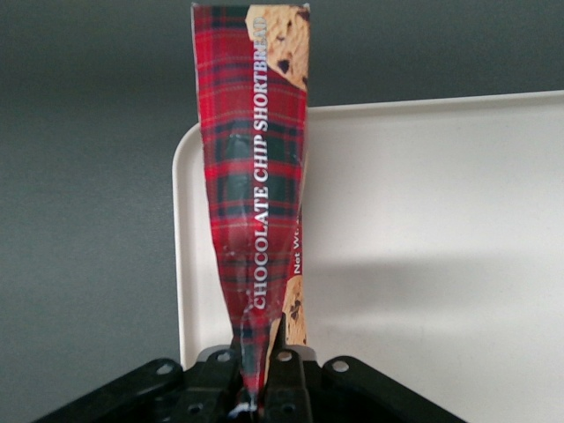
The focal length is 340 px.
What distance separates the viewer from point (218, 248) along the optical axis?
0.102 metres

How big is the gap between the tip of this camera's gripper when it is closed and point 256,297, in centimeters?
6.9

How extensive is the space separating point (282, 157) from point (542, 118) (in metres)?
0.207

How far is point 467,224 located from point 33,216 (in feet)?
0.921

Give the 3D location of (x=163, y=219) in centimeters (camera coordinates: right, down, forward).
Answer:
(-7.8, 0.2, 22.1)

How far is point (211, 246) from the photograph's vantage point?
0.722ft

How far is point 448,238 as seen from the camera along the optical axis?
0.215 metres

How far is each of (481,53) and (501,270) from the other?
141 millimetres

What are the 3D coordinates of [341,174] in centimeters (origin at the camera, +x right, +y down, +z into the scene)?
(3.6, -2.6, 21.9)

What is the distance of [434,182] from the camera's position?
8.54 inches

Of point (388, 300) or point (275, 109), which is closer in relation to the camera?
point (275, 109)

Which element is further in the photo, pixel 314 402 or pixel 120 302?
pixel 120 302

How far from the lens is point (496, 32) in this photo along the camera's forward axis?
0.728 feet

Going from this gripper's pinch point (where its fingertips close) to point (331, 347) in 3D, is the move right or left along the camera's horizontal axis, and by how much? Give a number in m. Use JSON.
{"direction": "right", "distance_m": 0.042}

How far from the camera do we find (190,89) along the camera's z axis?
8.86 inches

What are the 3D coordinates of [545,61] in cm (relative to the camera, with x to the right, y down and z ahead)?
(16.8, -10.0, 22.0)

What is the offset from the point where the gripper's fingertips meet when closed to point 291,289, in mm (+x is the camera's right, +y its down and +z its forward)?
(15, -21, -19)

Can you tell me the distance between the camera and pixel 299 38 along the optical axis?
10.0 centimetres

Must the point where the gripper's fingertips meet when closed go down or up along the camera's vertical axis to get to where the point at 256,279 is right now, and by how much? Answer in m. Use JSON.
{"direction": "up", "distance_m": 0.034}

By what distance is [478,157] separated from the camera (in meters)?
0.217

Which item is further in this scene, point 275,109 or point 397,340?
point 397,340

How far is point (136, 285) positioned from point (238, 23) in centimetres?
17.8

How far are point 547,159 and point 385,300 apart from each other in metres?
0.136

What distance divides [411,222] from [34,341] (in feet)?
0.829

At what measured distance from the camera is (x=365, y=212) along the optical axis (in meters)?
0.217
